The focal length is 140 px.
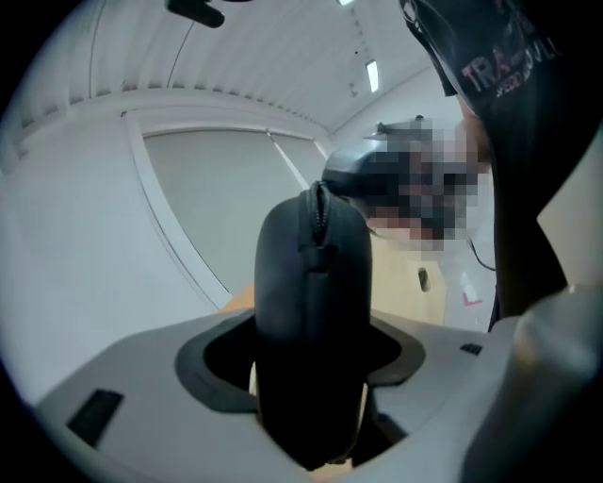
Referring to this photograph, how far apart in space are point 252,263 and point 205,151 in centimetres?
113.8

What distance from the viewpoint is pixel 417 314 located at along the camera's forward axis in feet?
0.977

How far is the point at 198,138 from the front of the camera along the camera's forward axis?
3.400 ft

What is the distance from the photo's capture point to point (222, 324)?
6.9 centimetres

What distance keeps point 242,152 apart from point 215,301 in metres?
1.534

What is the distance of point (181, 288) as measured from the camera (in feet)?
1.726

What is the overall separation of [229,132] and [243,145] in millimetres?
258

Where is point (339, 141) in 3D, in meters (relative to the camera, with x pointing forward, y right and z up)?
(3.505, 1.056, 2.740)

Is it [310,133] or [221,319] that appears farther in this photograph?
[310,133]

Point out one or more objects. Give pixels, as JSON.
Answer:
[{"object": "glasses case", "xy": [311, 282]}]

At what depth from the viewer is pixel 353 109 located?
9.207 feet

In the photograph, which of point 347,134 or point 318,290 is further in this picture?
point 347,134

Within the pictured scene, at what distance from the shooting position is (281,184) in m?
1.658

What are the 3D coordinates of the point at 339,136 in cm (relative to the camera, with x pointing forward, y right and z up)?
(346.0, 105.9, 290.9)

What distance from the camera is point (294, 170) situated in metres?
2.014

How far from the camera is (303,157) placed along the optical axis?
7.953 feet

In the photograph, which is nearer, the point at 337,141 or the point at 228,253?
the point at 228,253

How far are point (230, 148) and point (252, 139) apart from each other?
50.1 centimetres
